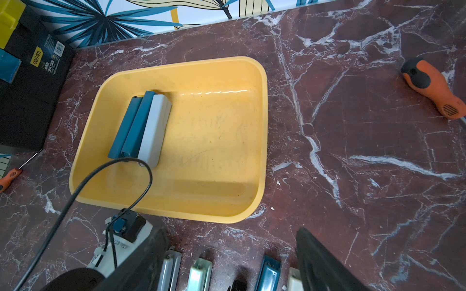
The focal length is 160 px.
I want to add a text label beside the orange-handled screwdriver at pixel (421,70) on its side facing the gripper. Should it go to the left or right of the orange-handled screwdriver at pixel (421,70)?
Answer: left
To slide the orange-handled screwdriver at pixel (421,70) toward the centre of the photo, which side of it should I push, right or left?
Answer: right
